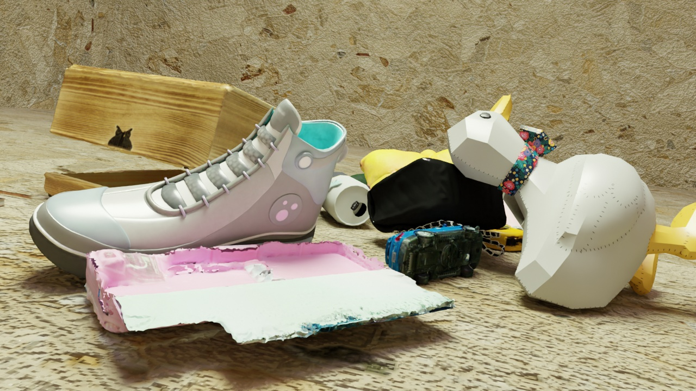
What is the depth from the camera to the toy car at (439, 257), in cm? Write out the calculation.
Edges: (385, 261), (482, 245)
Physical size across the line of sight: about 10.1 cm
Size in pixels = sqrt((482 - 385)^2 + (261 - 245)^2) = 98 px
Focal length: about 500 px
Depth = focal length * physical size / size in pixels = 500 * 10.1 / 98 = 51.5 cm
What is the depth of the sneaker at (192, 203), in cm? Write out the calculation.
Edges: (43, 255), (347, 130)
Physical size across the line of sight: about 28.0 cm
Size in pixels = sqrt((347 - 43)^2 + (255 - 130)^2) = 329 px
Depth = focal length * physical size / size in pixels = 500 * 28.0 / 329 = 42.6 cm
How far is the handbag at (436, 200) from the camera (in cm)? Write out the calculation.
Edges: (368, 196), (501, 193)
Physical size across the line of sight: about 16.6 cm
Size in pixels = sqrt((501 - 368)^2 + (196 - 193)^2) = 133 px
Depth = focal length * physical size / size in pixels = 500 * 16.6 / 133 = 62.4 cm
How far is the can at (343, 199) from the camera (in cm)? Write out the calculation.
Edges: (345, 174), (345, 225)
Physical size across the line of sight: about 7.4 cm
Size in pixels = 225 - 174 = 51 px
Depth = focal length * physical size / size in pixels = 500 * 7.4 / 51 = 72.5 cm
